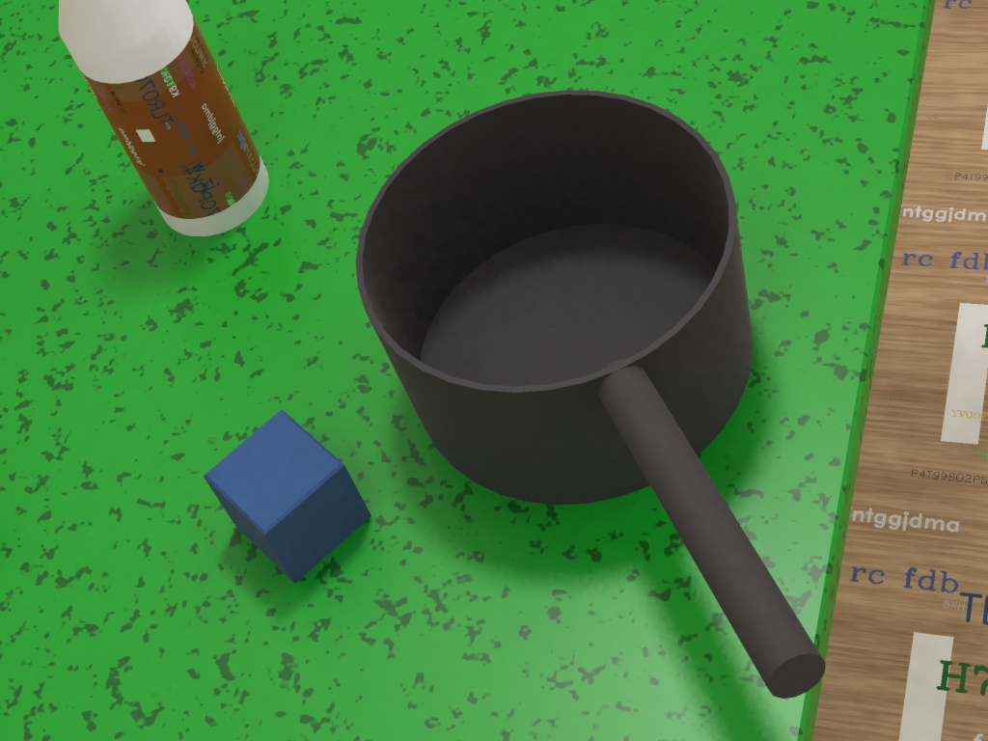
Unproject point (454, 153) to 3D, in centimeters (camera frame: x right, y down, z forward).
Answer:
(-1.8, -10.2, 85.2)

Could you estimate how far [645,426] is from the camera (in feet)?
2.343

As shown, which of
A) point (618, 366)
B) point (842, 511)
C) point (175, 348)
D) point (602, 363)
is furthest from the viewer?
point (175, 348)

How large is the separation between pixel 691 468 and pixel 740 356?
135 millimetres

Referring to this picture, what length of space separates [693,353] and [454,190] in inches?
6.49

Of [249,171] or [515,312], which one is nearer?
[515,312]

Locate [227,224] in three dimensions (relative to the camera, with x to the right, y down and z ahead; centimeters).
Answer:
(-14.2, -7.8, 96.4)

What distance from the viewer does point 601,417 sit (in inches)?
30.08

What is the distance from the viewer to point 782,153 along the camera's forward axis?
0.914 m

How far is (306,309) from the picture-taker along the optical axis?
923mm

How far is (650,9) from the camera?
995mm

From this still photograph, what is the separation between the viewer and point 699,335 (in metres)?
0.762

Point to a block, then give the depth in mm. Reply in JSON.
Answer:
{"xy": [288, 495], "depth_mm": 800}

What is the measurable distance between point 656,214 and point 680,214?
0.059 feet

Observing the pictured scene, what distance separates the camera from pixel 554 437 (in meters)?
0.773

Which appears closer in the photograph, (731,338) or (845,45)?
(731,338)

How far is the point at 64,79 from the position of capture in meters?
1.068

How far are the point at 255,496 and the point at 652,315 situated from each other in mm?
210
